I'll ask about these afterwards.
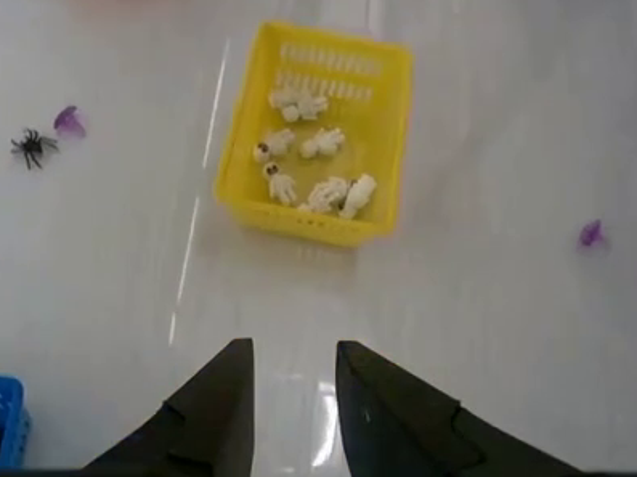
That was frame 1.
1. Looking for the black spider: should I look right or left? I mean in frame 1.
left
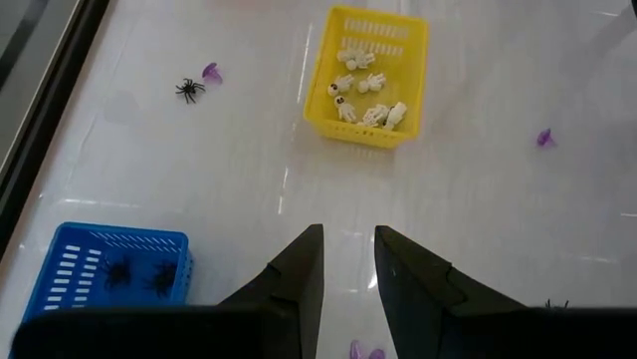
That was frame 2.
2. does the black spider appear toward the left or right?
left
